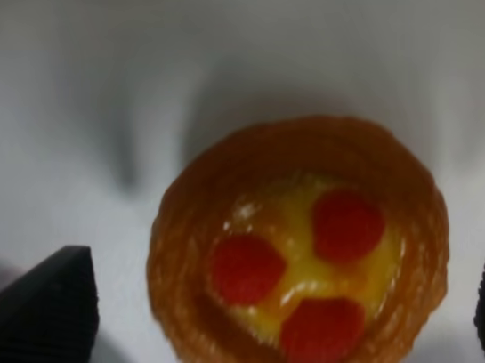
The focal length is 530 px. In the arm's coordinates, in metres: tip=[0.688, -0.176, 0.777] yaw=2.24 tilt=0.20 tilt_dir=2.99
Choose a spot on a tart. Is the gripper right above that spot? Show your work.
Tart: pixel (298, 243)
Where the gripper would land: (297, 290)
Gap right in the image ≈ 0.000 m
Gap up in the image ≈ 0.011 m
Image right, in the arm's axes = (cos(yaw), sin(yaw)) = (cos(2.24), sin(2.24)) = (-0.620, 0.784)
Image up, in the arm's axes = (-sin(yaw), cos(yaw)) = (-0.784, -0.620)
Move = gap right × image right + gap up × image up = 0.000 × (-0.620, 0.784) + 0.011 × (-0.784, -0.620) = (-0.009, -0.007) m
Target = tip + move = (0.688, -0.176) + (-0.009, -0.007) = (0.679, -0.183) m
Distance to move = √((-0.009)² + (-0.007)²) = 0.011 m
Lined up (within 0.02 m)? 0.011 < 0.02, so yes
